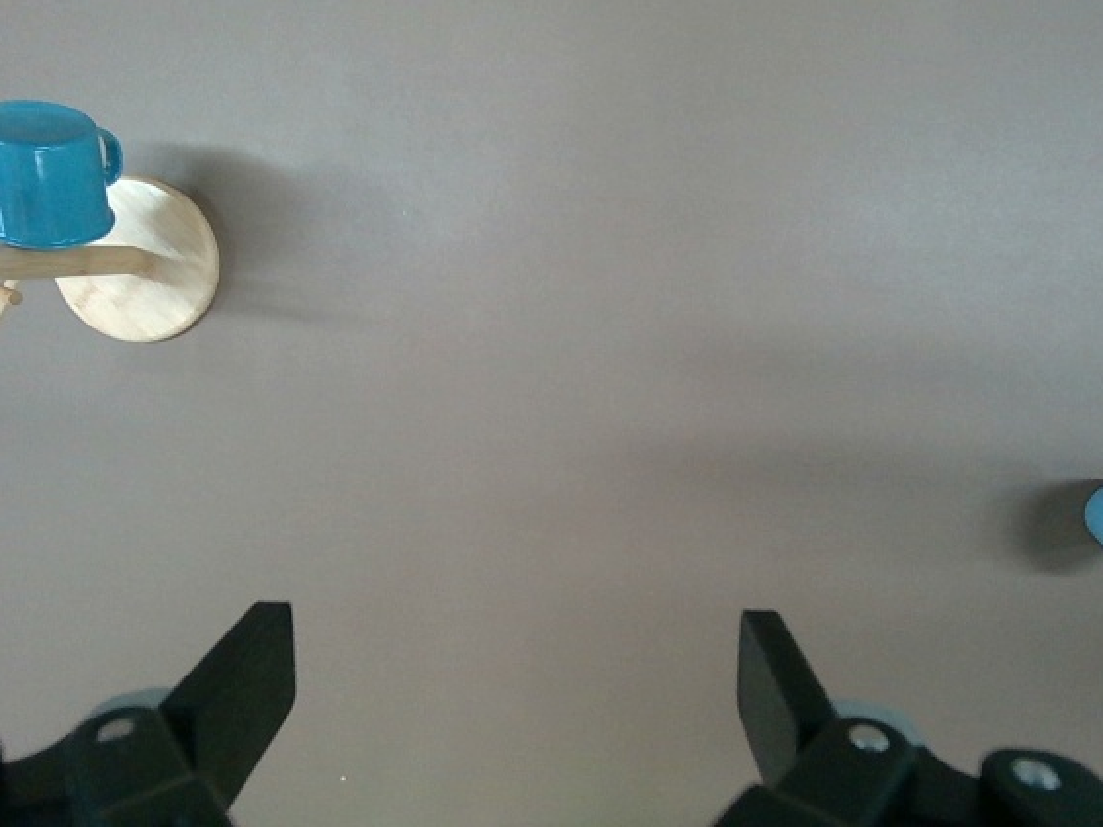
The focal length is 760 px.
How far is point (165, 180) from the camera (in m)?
0.593
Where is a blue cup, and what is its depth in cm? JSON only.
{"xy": [44, 161], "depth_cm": 44.1}
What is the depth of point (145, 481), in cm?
63.1
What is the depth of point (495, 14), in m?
0.574
